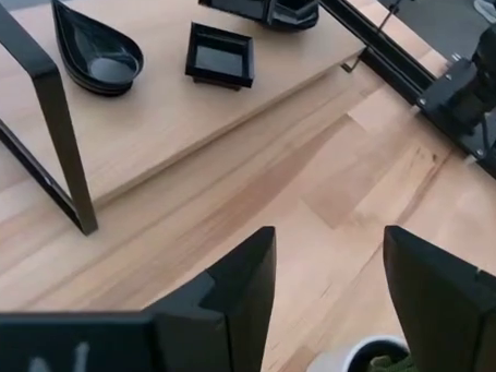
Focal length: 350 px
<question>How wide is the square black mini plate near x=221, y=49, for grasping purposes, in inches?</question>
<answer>It measures about 2.5 inches.</answer>
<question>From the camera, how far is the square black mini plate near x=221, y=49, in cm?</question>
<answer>The square black mini plate near x=221, y=49 sits about 35.3 centimeters away.</answer>
